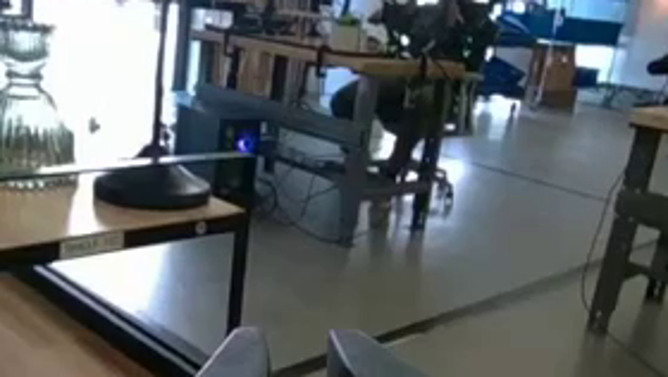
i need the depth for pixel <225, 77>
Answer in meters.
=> 4.154 meters
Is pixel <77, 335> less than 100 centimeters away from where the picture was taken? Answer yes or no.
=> Yes
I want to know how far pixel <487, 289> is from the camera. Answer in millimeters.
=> 3325 millimeters
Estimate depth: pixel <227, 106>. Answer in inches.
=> 151.5 inches
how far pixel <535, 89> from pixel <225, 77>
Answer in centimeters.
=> 223.5 centimeters
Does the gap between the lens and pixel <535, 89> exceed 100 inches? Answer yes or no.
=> Yes
